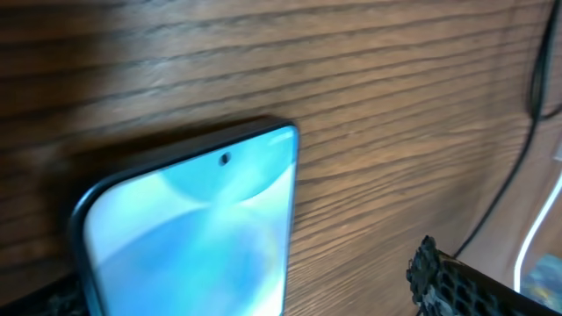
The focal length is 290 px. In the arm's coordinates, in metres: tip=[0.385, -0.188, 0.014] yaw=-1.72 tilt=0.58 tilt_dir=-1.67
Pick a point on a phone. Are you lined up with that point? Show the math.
Phone: pixel (182, 222)
Going straight down, the gripper lands at: (258, 236)
Offset right in the image ≈ -0.027 m
Offset up in the image ≈ 0.018 m
Image right, in the arm's axes = (cos(yaw), sin(yaw)) = (cos(-1.72), sin(-1.72)) = (-0.149, -0.989)
Image up, in the arm's axes = (-sin(yaw), cos(yaw)) = (0.989, -0.149)
Move = offset right × image right + offset up × image up = -0.027 × (-0.149, -0.989) + 0.018 × (0.989, -0.149) = (0.022, 0.024) m
New position = tip + move = (0.385, -0.188) + (0.022, 0.024) = (0.407, -0.164) m
Distance to move = √(0.022² + 0.024²) = 0.033 m
Lined up (within 0.02 m)? 0.033 ≥ 0.02, so no
